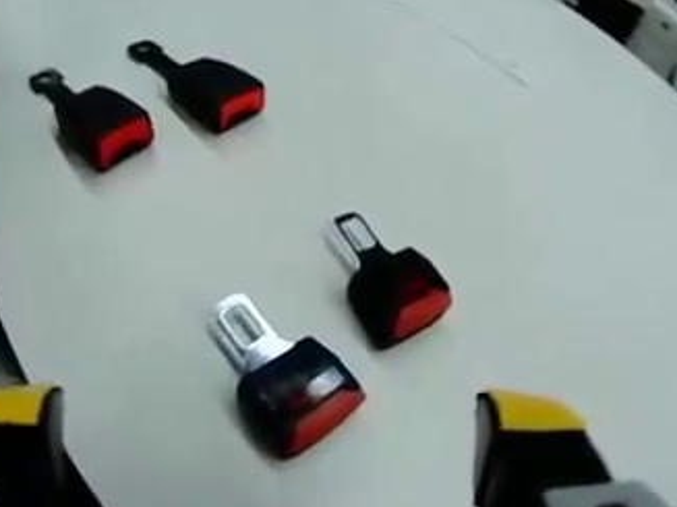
Operator: Next, the distance between the spot at 460,54 and the spot at 562,286. Use centimeters.
Robot: Roughly 32.3 centimetres.
Operator: How far into the scene is the spot at 13,220, counting from the camera, in centimeters?
Robot: Approximately 22.5 centimetres.
Operator: Pick the nearer of the spot at 305,110 and the spot at 512,108.
Robot: The spot at 305,110 is closest.
Operator: Does the gap between the lens and the spot at 562,286 exceed 10 centimetres? Answer yes or no.
Robot: yes
Operator: Find the distance between the spot at 524,348 and the camera. Use centimeters.
Robot: The depth is 27.1 centimetres.
Operator: which is nearer, the spot at 141,152 or the spot at 460,54
Robot: The spot at 141,152 sits closer.
